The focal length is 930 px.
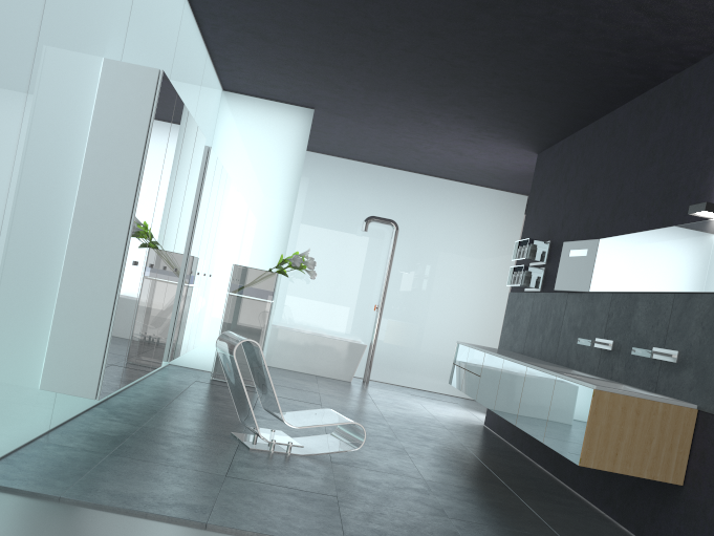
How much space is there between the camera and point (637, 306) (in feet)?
25.7

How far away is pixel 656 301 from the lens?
7.45 meters

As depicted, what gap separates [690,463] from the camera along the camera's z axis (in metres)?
6.30

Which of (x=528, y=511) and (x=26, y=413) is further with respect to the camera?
(x=528, y=511)

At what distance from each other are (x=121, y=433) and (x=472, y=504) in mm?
2707

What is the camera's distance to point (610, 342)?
829 cm

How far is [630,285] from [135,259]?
167 inches

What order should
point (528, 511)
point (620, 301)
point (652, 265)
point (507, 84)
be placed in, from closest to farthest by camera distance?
1. point (528, 511)
2. point (652, 265)
3. point (620, 301)
4. point (507, 84)

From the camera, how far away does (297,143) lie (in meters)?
12.7

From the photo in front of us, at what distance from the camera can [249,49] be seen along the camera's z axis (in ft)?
33.5

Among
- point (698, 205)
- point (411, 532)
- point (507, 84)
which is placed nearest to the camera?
point (411, 532)

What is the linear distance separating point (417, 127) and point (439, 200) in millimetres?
4133

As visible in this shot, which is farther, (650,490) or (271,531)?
(650,490)

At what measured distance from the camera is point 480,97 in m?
10.3

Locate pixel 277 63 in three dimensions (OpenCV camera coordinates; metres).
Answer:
(-0.90, -2.30, 10.57)

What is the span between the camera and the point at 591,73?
8.62 meters

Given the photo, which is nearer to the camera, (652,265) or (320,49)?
(652,265)

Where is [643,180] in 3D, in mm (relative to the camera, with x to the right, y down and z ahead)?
(2568, -778, 8427)

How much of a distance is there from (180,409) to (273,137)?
16.4ft

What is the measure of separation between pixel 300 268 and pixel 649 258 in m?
5.11

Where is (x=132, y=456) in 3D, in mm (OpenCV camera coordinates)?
(-1522, 1280, 6234)

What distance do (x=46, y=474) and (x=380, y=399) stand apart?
27.8 feet

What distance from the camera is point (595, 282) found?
9061mm
